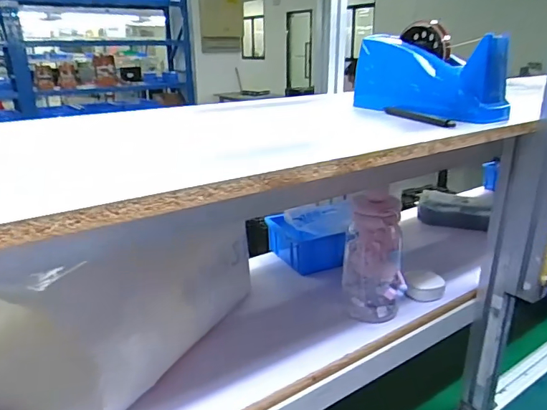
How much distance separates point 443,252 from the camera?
877mm

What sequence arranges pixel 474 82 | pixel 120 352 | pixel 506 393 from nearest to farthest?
pixel 120 352
pixel 474 82
pixel 506 393

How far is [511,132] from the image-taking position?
1.769 ft

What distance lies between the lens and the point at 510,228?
0.625 meters

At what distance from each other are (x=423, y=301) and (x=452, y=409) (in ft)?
0.755

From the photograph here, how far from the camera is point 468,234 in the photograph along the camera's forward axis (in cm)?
80.6

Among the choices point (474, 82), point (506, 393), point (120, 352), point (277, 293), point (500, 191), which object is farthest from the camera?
point (506, 393)

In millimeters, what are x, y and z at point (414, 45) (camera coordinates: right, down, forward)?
(187, -212, 614)

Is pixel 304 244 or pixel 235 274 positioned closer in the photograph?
pixel 235 274

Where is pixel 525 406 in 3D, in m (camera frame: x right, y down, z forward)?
(0.532, 0.426, 0.973)

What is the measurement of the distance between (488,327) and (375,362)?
0.200 meters

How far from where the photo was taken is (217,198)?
0.335m

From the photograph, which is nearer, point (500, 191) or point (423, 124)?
point (423, 124)

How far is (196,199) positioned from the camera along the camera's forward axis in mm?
326

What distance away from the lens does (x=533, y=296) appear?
628mm

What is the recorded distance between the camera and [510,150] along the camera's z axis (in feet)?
1.993

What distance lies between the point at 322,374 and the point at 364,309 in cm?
12.8

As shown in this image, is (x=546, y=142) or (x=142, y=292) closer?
(x=142, y=292)

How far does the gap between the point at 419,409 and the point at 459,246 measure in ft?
0.947

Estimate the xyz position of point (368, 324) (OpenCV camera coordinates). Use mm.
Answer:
(128, 162, 624)

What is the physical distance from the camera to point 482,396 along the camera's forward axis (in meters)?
0.736

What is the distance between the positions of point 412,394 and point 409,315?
24.1cm

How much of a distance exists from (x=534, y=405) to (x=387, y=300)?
607 millimetres
